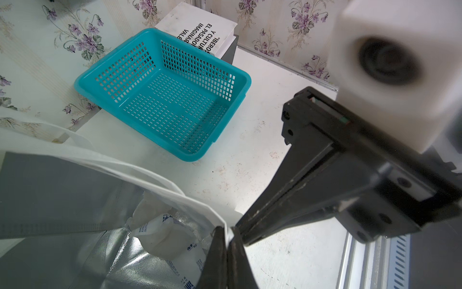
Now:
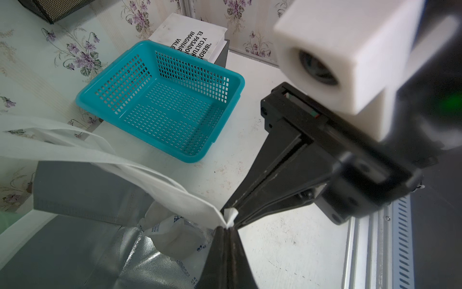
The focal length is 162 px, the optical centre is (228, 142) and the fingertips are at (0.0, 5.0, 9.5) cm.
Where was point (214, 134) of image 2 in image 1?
[216, 133]
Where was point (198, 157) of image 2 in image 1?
[197, 155]
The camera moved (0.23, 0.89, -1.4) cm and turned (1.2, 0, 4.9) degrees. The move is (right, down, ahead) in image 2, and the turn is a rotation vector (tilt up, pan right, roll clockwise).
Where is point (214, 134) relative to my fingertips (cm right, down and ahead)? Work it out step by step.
In image 1: (216, 133)
Lens distortion: small
With the camera's turn undone = (216, 133) rotated by (-1.2, 0, -4.9) degrees = (215, 137)
Disparity in y = 137 − 134 = 3 px, too small to triangulate
Estimated depth ≈ 34.5 cm
Right of the camera = (x − centre x) × depth ÷ focal length = (214 − 228) × 34.5 ÷ 162 = -3.0 cm
Down from the camera = (y − centre y) × depth ÷ focal length = (134 − 142) × 34.5 ÷ 162 = -1.7 cm
From the fingertips = (right, down, depth) − fingertips = (-3.0, -1.7, 34.5) − (0.0, 5.0, 9.5) = (-3.0, -6.7, 25.0) cm
Would closing now pinch that exact spot? no
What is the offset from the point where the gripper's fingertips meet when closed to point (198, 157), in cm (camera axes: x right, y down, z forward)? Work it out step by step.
In image 1: (197, 155)
Lens distortion: small
With the camera's turn undone = (197, 155) rotated by (-1.2, 0, -4.9) degrees = (198, 161)
Disparity in y = 161 − 157 = 4 px, too small to triangulate
Estimated depth ≈ 32.0 cm
Right of the camera ≈ -5.9 cm
Down from the camera ≈ 2.7 cm
From the fingertips = (right, down, depth) − fingertips = (-5.9, 2.7, 32.0) − (0.0, 5.0, 9.5) = (-5.9, -2.3, 22.5) cm
Would closing now pinch that exact spot? no
